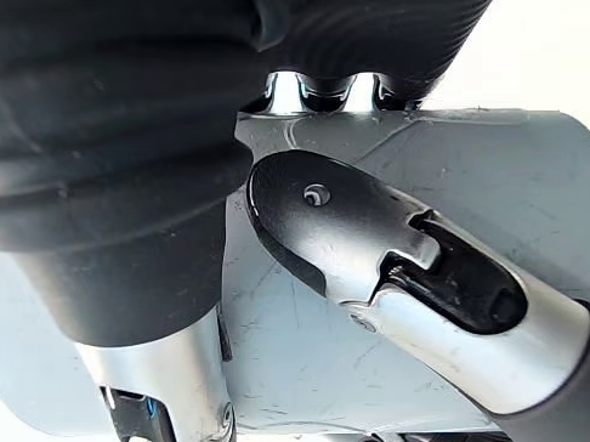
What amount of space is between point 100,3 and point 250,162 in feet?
0.093

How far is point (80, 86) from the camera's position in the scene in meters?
0.041

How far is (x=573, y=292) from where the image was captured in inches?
3.78

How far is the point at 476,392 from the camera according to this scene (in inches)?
2.72

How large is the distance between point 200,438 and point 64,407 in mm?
41

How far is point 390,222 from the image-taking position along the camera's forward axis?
0.234 feet

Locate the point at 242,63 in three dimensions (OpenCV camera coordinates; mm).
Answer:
(-7, -21, 52)

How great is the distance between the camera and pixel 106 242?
0.165ft

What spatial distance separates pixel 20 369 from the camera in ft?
0.289

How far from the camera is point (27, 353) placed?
0.089 metres

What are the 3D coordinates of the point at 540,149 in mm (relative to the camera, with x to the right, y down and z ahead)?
(64, -18, 101)

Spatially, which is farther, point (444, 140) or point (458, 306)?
point (444, 140)

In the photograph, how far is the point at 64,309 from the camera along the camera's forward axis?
58 mm

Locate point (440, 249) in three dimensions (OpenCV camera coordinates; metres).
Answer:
(0.027, 0.005, 0.070)

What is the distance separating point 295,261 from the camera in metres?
0.075

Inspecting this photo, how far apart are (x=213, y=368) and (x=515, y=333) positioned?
2.28 inches

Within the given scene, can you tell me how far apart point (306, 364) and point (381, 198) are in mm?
45

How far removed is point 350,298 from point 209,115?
1.66 inches

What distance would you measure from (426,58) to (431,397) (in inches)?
3.12

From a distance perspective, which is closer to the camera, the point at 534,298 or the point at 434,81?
the point at 534,298

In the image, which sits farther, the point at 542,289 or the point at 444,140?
the point at 444,140
